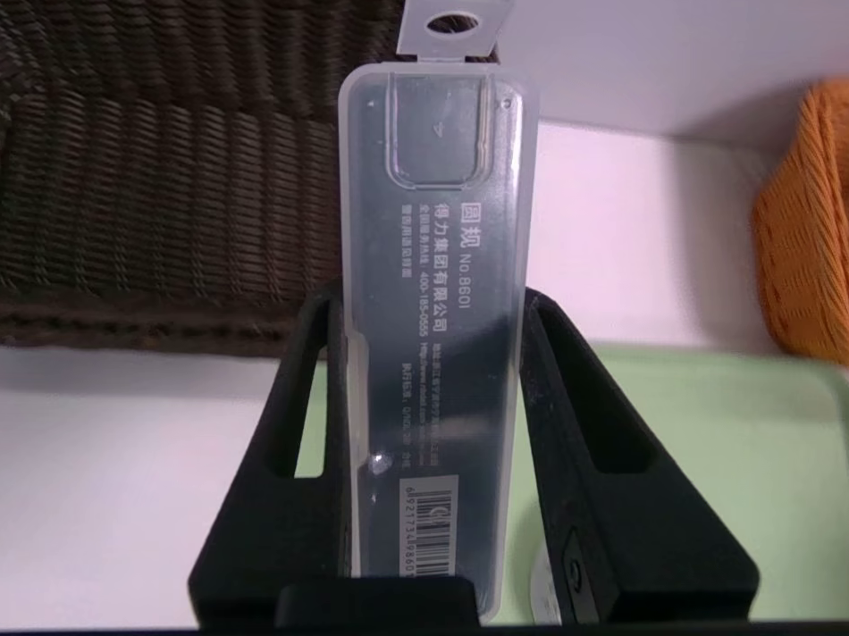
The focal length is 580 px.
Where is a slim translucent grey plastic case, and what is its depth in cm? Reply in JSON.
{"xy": [437, 116], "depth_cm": 12.4}
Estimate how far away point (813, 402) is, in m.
0.392
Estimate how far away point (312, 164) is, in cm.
36.1
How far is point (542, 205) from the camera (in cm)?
40.1
